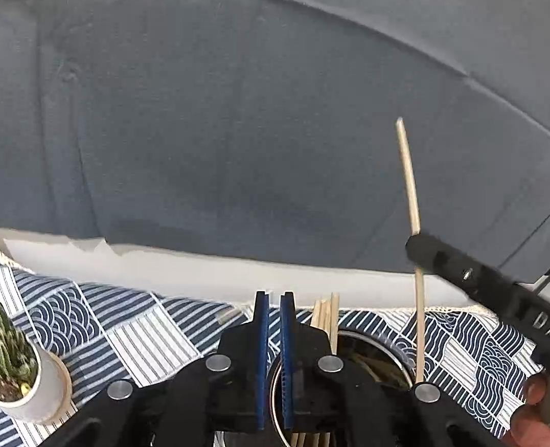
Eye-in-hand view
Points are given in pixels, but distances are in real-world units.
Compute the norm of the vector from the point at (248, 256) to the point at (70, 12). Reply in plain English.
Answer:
Straight line: 13.8 in.
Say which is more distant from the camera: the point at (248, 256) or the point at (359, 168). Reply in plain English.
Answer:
The point at (248, 256) is further.
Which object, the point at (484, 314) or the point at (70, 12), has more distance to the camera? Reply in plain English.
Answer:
The point at (484, 314), I'd say.
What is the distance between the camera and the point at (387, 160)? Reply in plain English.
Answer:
I'd estimate 12.6 in.
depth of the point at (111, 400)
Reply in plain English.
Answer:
About 2.3 in.
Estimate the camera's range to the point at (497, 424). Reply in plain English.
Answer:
It's 12.4 in away.
